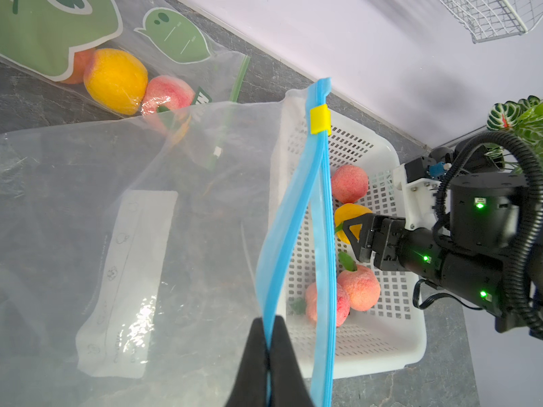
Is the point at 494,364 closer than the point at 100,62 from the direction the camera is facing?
No

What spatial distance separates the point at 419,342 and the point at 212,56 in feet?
1.769

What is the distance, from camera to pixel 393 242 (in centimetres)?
29.3

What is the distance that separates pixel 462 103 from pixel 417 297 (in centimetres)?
56.2

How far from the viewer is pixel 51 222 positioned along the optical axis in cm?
25.1

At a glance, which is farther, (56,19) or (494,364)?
(494,364)

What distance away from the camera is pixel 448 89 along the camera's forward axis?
1.986 ft

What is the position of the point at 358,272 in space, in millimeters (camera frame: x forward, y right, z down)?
(387, 143, 106)

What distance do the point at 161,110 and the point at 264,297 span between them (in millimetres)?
288

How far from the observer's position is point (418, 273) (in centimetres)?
27.0

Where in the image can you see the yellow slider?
(319, 119)

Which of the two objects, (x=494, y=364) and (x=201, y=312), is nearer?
(x=201, y=312)

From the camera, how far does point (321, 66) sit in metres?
0.569

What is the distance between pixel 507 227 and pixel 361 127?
270mm

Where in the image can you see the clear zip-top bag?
[109, 211]

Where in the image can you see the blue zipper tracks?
(289,211)

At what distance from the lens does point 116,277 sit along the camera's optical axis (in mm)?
267

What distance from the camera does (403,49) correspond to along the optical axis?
52.3 cm

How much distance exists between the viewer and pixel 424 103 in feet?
2.118

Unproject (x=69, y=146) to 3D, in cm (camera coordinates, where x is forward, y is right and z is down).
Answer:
(27.7, -25.6, -6.7)
